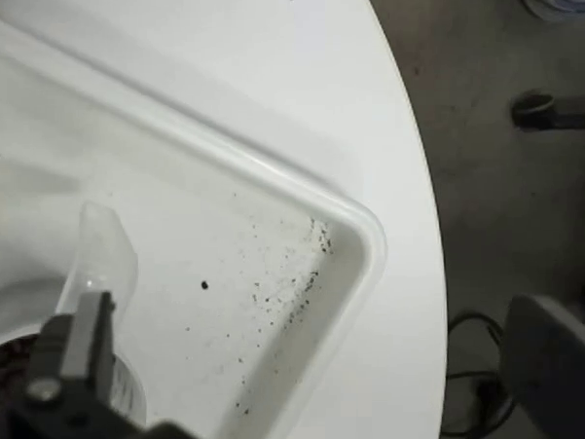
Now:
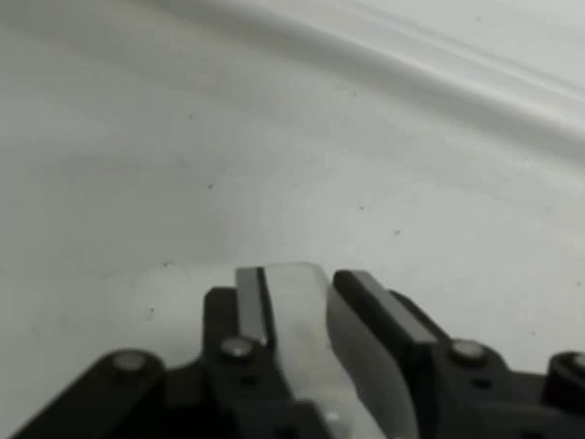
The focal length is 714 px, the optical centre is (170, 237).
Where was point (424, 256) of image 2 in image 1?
[124, 211]
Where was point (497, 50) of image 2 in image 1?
[176, 93]
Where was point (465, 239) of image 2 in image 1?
[149, 203]
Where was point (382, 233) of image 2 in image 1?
[98, 194]
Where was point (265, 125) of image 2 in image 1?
[30, 122]
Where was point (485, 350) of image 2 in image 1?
on the gripper
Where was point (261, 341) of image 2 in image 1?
on the gripper
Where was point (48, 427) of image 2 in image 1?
on the gripper
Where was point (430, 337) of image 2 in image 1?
on the gripper
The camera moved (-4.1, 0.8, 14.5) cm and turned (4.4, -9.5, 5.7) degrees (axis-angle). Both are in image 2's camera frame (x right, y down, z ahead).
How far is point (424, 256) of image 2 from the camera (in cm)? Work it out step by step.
Match in image 1: (124, 211)
Lens distortion: small
Without the rotation = (124, 211) rotated by (-4.4, 9.5, -5.7) degrees = (243, 265)
Shift in x = 243 - 424 = -181 px
Pixels from centre = 243 - 170 = 73 px
Depth = (focal length * move right - pixels from centre * move ahead) / shift = (714 * (-4.1) - 73 * 14.5) / (-181) = (-2927.4 - 1058.5) / (-181) = -3985.9 / (-181) = 22.0 cm
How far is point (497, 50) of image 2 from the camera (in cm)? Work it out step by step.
Match in image 1: (176, 93)
Lens distortion: small
Without the rotation = (176, 93) rotated by (-4.4, 9.5, -5.7) degrees = (283, 142)
Shift in x = 283 - 497 = -214 px
Pixels from centre = 283 - 170 = 113 px
Depth = (focal length * move right - pixels from centre * move ahead) / shift = (714 * (-4.1) - 113 * 14.5) / (-214) = (-2927.4 - 1638.5) / (-214) = -4565.9 / (-214) = 21.3 cm
